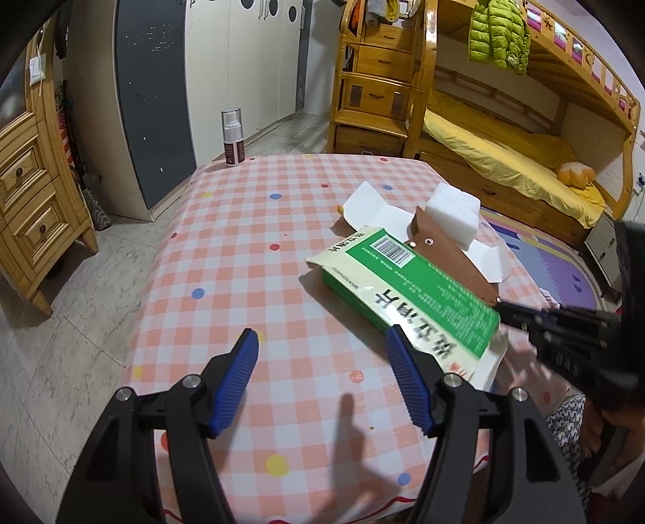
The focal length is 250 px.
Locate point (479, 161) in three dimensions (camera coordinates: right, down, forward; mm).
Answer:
(842, -591, 1035)

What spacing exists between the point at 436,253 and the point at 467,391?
18.7cm

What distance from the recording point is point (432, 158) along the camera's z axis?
1.144m

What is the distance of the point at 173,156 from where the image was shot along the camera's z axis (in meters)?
0.896

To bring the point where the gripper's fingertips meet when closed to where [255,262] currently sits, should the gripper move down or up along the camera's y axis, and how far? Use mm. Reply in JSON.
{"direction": "up", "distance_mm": 44}

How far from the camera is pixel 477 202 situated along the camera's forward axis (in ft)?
0.934

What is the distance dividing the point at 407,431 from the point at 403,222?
0.740ft

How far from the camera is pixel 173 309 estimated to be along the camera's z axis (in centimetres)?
17.8

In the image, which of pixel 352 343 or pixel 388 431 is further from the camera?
pixel 352 343

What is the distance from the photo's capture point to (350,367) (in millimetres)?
160

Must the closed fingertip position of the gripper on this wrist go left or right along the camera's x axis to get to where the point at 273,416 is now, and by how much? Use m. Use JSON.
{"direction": "left", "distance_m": 0.030}

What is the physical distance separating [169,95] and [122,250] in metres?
0.690

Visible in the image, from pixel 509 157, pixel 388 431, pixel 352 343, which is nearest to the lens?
pixel 388 431

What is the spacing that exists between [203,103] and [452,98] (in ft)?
7.137

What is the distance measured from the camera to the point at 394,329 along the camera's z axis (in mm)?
108

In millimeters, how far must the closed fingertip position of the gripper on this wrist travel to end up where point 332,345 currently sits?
44

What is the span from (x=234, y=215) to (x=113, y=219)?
1.181 meters

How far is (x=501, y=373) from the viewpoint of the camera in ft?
0.506

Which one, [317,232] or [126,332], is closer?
[317,232]

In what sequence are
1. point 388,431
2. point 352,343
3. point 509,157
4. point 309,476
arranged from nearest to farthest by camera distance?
1. point 309,476
2. point 388,431
3. point 352,343
4. point 509,157

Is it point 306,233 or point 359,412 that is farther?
point 306,233

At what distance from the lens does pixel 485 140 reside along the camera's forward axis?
3.724ft

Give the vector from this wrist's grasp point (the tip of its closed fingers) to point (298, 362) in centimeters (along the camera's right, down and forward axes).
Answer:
(-1.5, 2.6, 2.9)

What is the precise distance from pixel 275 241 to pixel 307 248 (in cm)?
3.2

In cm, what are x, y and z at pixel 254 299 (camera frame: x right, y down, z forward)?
(-5.4, 2.1, 19.2)

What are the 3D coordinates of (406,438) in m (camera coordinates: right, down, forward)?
(0.053, 0.105, 0.125)

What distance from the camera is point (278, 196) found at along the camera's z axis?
0.299 metres
